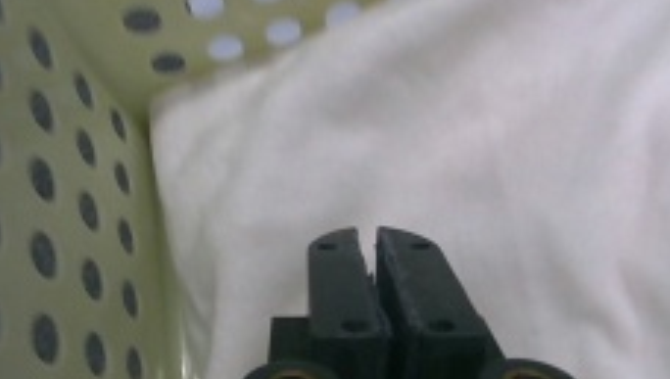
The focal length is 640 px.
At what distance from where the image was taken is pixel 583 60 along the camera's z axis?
0.138 metres

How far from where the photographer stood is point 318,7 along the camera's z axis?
0.154 m

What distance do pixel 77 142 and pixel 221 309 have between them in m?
0.046

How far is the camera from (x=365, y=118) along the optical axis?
0.141 meters

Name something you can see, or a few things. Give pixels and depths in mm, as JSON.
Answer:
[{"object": "cloth", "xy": [577, 224], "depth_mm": 130}, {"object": "basket wall", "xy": [33, 254], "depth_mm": 106}]

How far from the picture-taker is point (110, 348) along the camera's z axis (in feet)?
0.400

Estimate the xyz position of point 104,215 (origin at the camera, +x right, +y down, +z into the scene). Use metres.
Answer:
(-0.050, 0.006, 0.136)

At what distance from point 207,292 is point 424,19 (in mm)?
79

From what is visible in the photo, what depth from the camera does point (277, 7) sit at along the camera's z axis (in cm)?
15.2

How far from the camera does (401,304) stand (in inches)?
3.35

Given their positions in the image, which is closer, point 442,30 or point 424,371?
point 424,371

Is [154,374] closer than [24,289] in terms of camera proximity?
No

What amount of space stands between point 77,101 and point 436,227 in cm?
8.1

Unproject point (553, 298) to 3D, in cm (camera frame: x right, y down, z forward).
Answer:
(4.4, 2.2, 12.8)

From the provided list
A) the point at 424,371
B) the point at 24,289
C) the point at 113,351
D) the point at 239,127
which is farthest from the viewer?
the point at 239,127

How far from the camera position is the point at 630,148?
13.4cm

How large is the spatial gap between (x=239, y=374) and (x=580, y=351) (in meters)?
0.069

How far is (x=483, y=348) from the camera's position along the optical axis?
7.6cm
